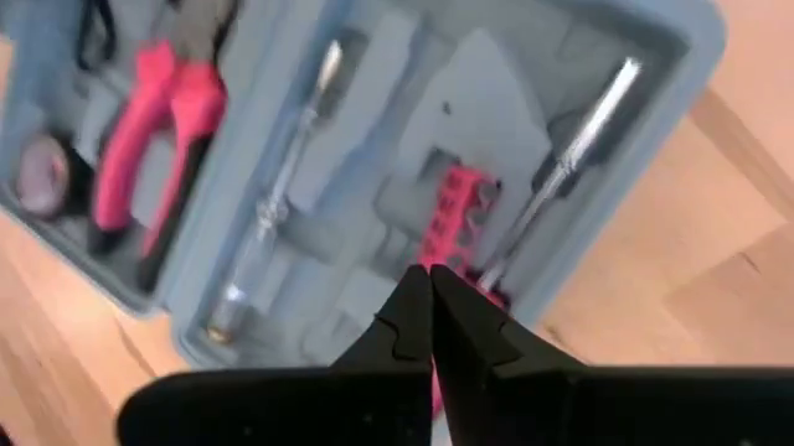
the red bit holder located at x=469, y=187 vertical offset from gripper line, end-effector frame: 17 mm up
Image up/down needed from the gripper's centerline for the metal shaft located at x=599, y=117: up
the metal shaft located at x=599, y=117 depth (from camera): 138 mm
